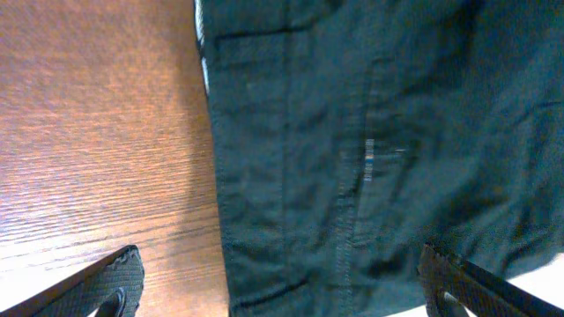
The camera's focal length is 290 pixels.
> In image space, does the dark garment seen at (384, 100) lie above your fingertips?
Yes.
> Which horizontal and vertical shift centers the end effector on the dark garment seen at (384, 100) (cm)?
7.2 cm right / 2.1 cm up.
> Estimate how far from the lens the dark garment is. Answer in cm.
Roughly 20.2 cm.
